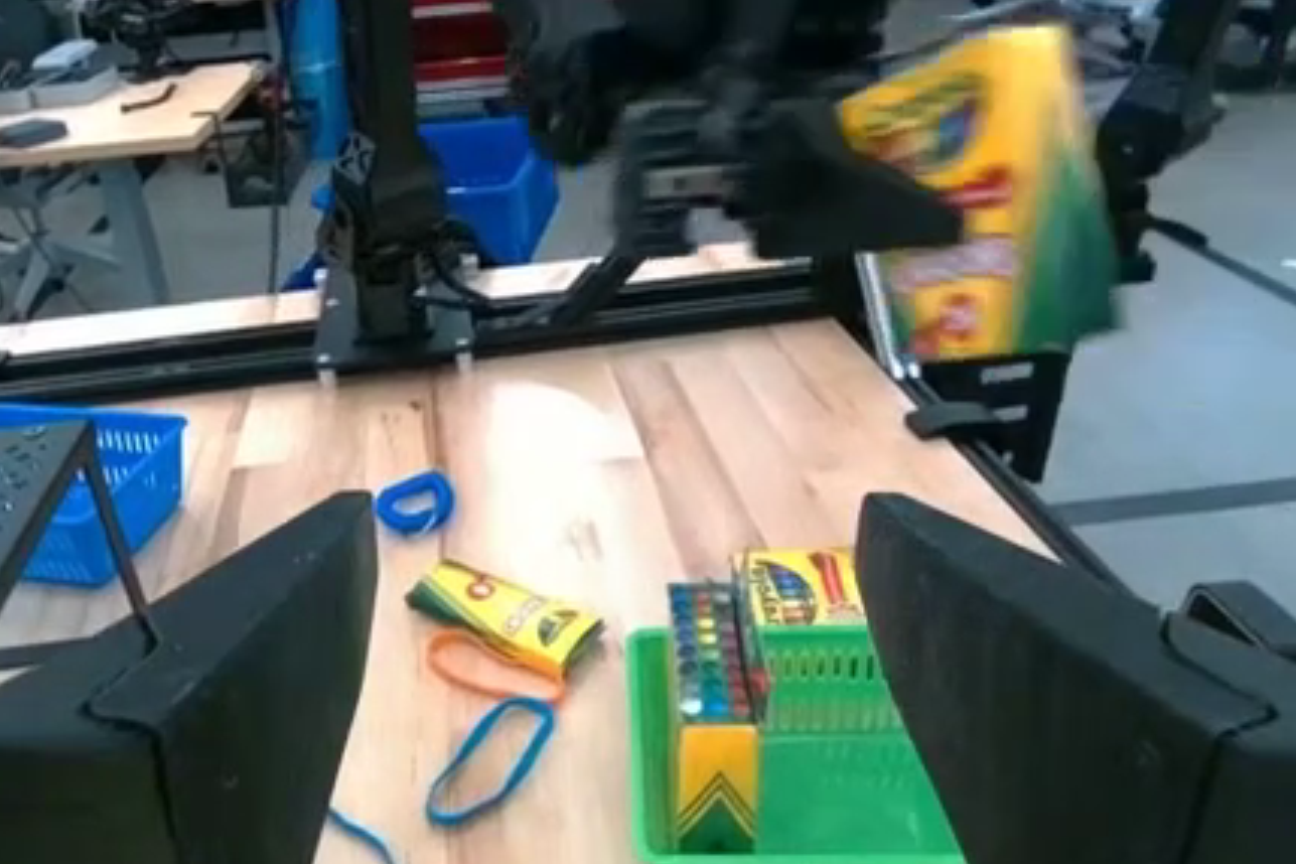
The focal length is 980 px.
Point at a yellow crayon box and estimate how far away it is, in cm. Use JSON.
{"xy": [974, 122], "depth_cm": 29.8}
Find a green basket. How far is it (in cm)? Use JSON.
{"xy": [880, 823], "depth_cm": 39.5}
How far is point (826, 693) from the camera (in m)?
0.430
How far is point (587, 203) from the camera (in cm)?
351.1
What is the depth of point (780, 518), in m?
0.578
